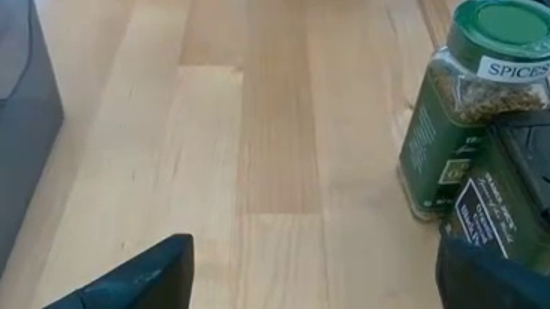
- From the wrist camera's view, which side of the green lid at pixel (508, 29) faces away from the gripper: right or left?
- Right
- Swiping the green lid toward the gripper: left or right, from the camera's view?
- Left
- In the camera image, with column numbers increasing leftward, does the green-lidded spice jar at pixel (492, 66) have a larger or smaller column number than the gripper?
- Smaller
